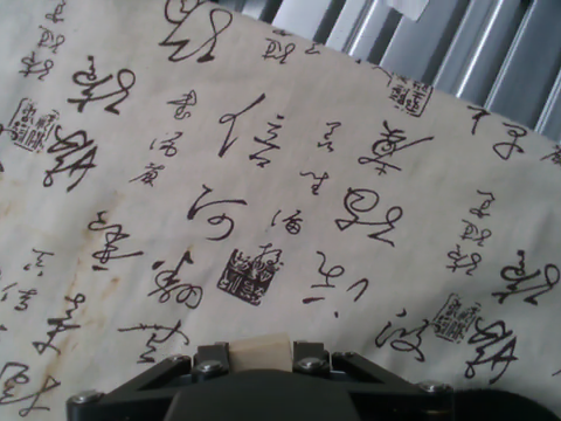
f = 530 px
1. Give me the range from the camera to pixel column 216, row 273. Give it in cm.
35 cm
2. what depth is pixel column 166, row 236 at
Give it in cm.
35 cm
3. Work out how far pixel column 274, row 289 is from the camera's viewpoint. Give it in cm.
35 cm
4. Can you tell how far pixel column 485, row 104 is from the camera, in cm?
37 cm
